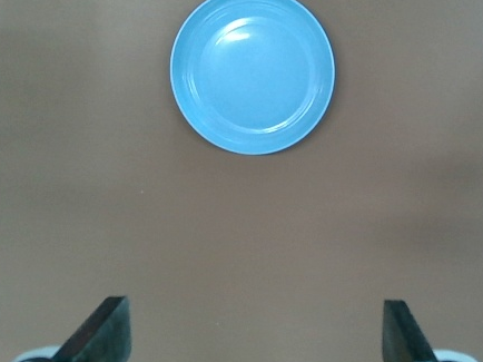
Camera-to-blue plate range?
53.4 centimeters
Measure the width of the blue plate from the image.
20.2 centimeters
